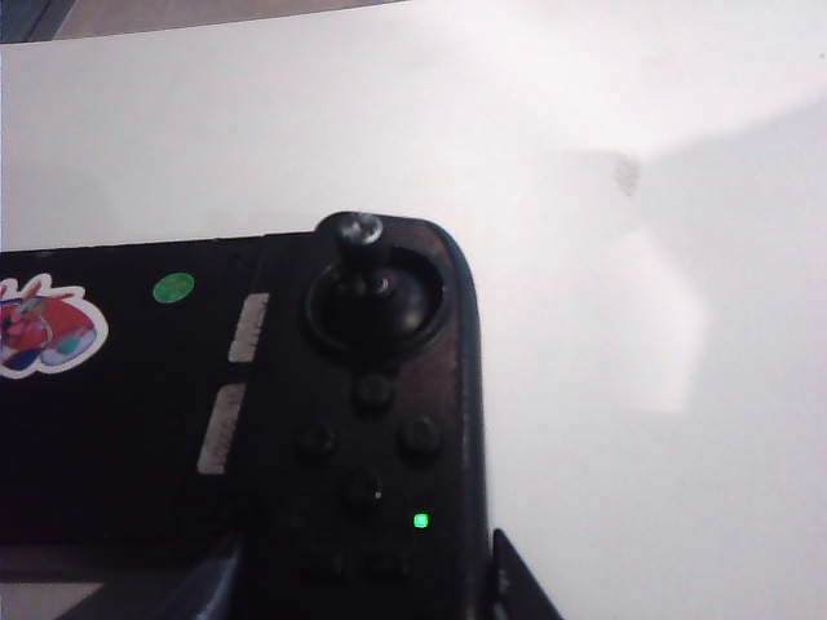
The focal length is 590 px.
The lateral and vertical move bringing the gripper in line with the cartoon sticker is 0.08 m left and 0.00 m up.
